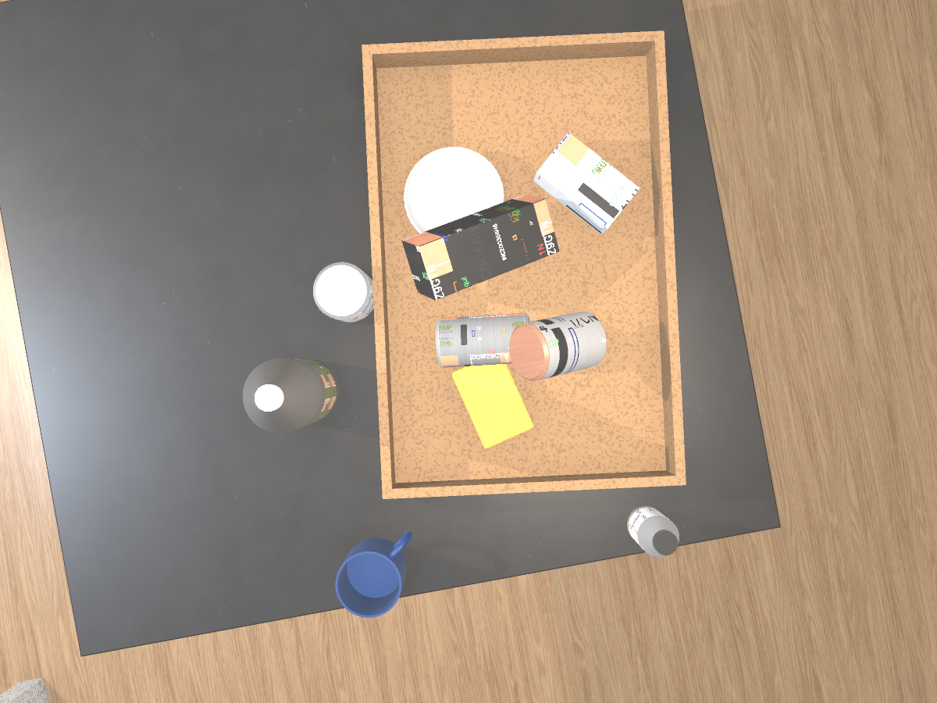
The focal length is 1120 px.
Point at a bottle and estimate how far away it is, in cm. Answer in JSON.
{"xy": [290, 394], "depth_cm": 127.5}
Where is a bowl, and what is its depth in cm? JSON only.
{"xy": [450, 187], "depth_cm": 154.9}
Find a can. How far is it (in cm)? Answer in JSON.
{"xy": [343, 292], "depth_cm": 144.5}
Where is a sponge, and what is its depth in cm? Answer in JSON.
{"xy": [493, 402], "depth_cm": 151.8}
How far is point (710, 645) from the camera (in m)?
2.386
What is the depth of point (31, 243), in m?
1.555
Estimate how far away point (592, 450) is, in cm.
155.0
